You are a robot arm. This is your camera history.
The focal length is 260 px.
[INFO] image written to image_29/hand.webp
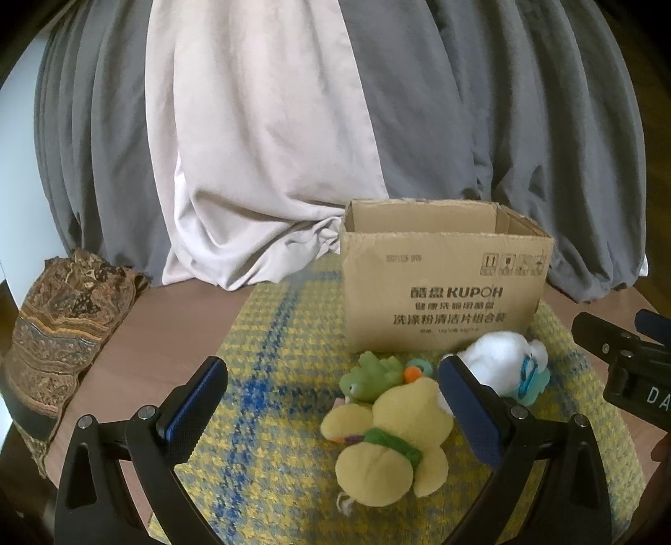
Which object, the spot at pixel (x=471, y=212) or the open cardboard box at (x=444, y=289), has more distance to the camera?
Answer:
It's the spot at pixel (x=471, y=212).
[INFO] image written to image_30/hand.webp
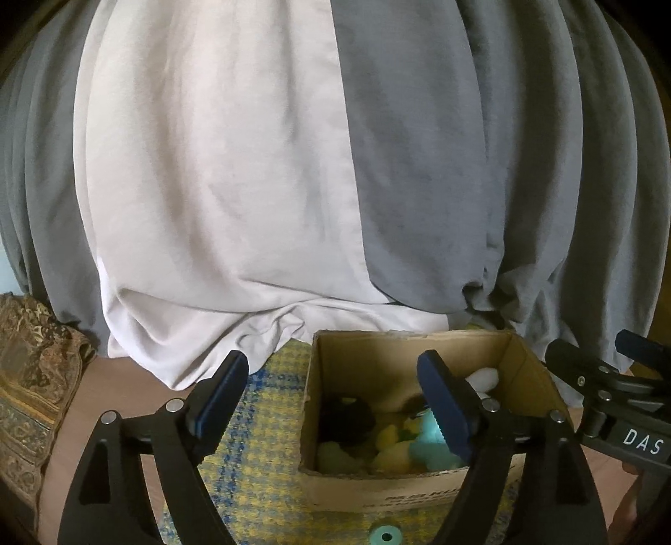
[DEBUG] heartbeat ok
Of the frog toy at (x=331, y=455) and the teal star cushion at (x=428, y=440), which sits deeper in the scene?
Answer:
the frog toy
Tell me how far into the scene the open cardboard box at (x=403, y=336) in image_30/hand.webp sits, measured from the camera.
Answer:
It's 25.2 cm away.
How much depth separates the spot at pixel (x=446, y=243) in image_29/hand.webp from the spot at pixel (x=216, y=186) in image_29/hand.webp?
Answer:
Close to 15.3 cm.
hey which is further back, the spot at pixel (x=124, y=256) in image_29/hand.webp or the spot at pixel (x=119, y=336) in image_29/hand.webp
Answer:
The spot at pixel (x=124, y=256) in image_29/hand.webp, by depth.
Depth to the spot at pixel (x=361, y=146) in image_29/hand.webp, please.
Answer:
The camera is 46.2 cm from the spot at pixel (x=361, y=146) in image_29/hand.webp.
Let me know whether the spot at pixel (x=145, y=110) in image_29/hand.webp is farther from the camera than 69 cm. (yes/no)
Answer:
No.
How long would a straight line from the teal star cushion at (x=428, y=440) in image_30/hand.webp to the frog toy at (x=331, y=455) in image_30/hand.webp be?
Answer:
I'd say 10.0 cm.
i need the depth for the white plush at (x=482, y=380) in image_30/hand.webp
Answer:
24.9 cm, roughly.
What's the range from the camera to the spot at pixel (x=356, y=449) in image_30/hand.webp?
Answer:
Looks like 26.4 cm.
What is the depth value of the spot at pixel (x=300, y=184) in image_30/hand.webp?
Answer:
It's roughly 28.5 cm from the lens.
